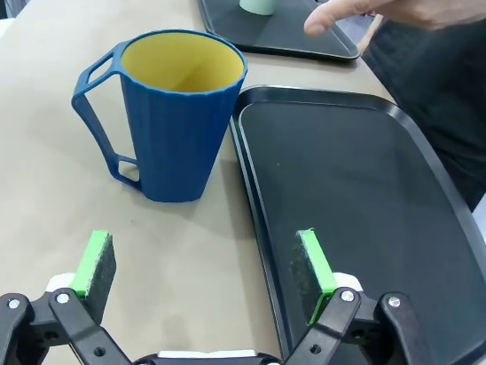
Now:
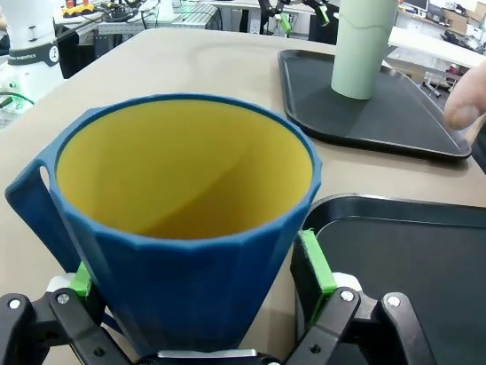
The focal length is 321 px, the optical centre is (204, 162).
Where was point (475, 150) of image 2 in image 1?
[368, 54]
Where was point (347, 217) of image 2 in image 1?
[260, 100]
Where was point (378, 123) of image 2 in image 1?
[280, 34]
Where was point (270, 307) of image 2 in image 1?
[220, 159]
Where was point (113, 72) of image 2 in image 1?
[51, 9]
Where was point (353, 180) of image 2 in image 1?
[263, 77]
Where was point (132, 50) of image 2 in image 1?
out of view
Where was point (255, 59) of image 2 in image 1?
out of view
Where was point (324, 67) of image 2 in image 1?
out of view
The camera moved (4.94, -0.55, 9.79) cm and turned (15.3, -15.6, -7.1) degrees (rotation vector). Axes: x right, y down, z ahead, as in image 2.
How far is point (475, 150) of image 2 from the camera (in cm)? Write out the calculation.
Match in image 1: (368, 54)
Lens distortion: too large to triangulate
Depth by eye ≈ 39.0 cm
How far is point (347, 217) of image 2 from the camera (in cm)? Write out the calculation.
Match in image 1: (260, 100)
Lens distortion: too large to triangulate
Depth by eye ≈ 23.4 cm
